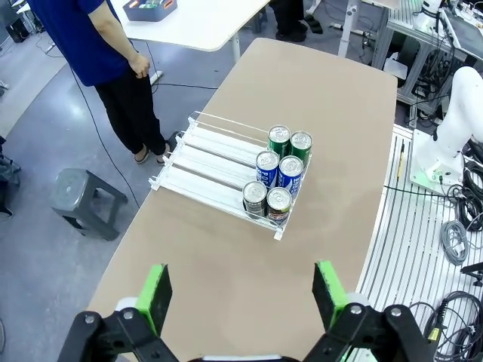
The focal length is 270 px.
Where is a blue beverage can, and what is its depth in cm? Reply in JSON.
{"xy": [267, 158], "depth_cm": 58.6}
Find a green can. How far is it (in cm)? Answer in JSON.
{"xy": [279, 133], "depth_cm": 61.3}
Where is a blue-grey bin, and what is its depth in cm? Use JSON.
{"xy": [155, 14], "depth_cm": 114.0}
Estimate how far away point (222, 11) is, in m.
1.167
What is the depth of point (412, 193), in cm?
81.0
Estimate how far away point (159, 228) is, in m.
0.681
